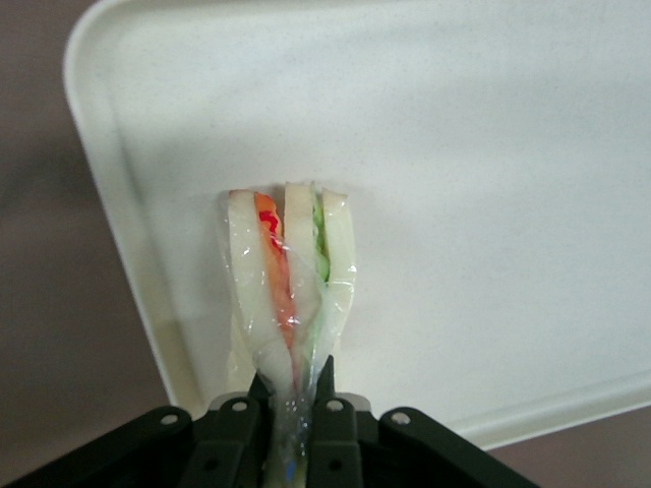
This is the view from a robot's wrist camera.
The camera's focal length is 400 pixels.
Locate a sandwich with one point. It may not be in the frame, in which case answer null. (290, 269)
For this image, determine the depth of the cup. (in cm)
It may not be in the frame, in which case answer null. null
